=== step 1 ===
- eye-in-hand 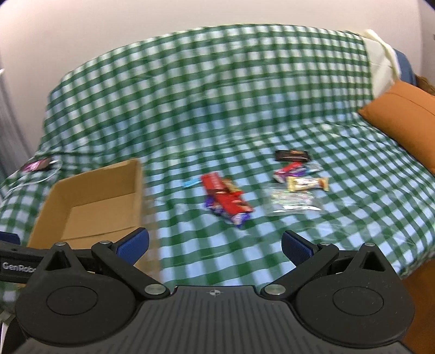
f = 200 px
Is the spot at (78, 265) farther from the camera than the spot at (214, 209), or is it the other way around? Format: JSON {"result": "spot at (214, 209)"}
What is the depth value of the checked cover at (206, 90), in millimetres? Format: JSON {"result_mm": 664}
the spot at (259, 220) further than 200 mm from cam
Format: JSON {"result": true}
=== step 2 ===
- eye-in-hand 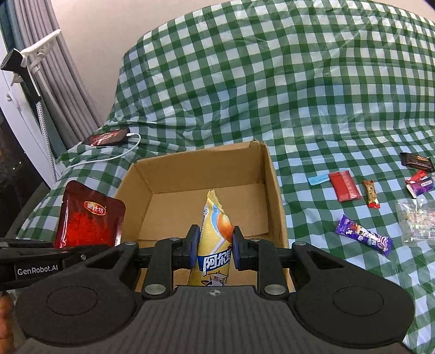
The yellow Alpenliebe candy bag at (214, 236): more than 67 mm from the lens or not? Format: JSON {"result": true}
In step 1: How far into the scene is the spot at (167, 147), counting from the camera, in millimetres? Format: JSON {"result_mm": 720}
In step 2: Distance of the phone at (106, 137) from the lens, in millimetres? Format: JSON {"result_mm": 506}
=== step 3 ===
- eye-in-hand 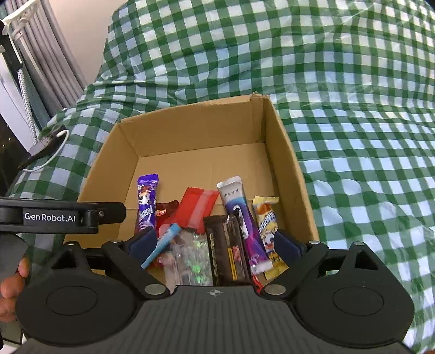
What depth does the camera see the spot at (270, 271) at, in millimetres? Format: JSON {"result_mm": 219}
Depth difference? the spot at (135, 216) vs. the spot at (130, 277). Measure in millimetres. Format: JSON {"result_mm": 267}
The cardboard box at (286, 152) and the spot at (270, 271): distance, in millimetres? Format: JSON {"result_mm": 145}
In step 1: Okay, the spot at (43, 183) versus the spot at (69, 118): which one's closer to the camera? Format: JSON {"result": "spot at (43, 183)"}
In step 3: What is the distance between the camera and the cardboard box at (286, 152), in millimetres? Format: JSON {"result_mm": 240}
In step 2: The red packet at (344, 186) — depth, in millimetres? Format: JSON {"result_mm": 384}
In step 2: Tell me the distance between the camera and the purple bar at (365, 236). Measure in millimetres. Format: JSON {"result_mm": 283}
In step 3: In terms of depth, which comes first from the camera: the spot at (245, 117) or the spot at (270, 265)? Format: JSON {"result": "spot at (270, 265)"}
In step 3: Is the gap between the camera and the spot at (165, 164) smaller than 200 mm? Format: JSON {"result": false}
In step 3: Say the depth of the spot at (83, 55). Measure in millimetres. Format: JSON {"result_mm": 663}
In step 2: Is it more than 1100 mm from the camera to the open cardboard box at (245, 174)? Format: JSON {"result": false}
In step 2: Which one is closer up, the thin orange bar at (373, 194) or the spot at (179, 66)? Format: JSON {"result": "thin orange bar at (373, 194)"}
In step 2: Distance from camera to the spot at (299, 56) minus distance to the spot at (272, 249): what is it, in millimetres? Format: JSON {"result_mm": 364}
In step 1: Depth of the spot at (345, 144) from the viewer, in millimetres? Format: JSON {"result_mm": 636}
